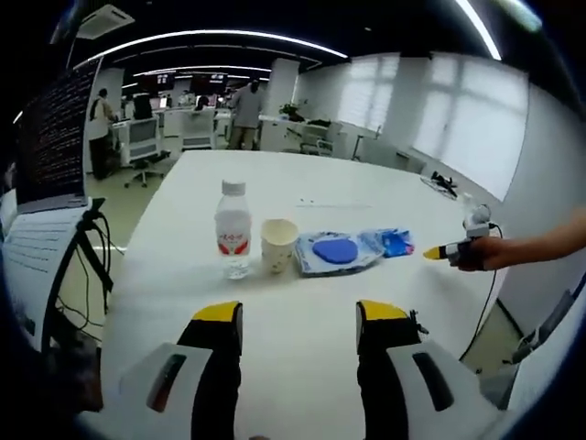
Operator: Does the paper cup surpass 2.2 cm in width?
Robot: yes
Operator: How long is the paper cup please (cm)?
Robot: 10.3 cm
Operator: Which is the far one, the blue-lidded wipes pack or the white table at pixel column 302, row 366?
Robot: the blue-lidded wipes pack
